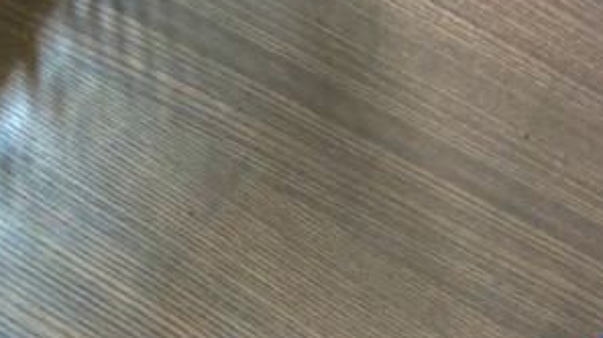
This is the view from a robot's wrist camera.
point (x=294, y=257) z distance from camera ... 0.253 metres
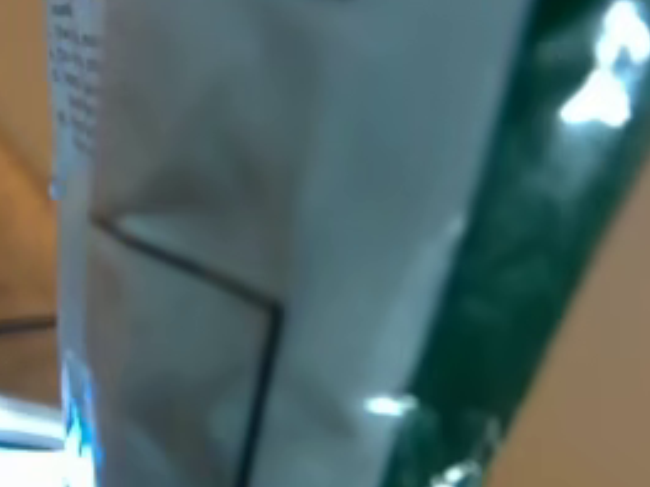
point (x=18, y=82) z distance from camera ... 0.298 metres
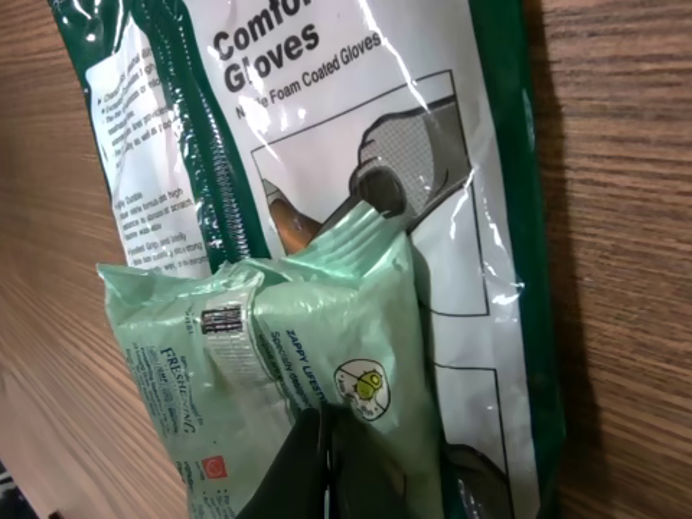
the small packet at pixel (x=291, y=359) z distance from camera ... 0.088 metres
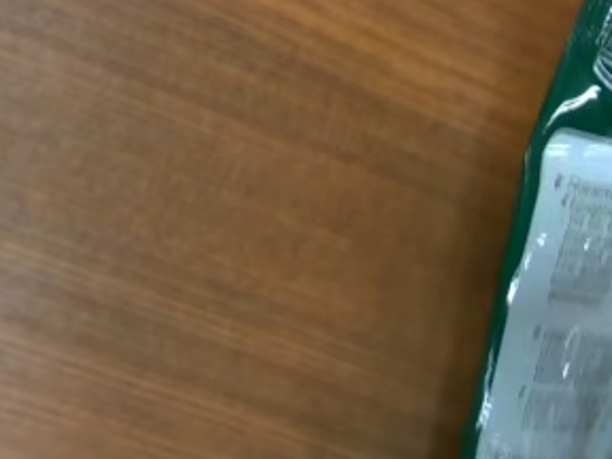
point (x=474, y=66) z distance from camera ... 0.168 metres
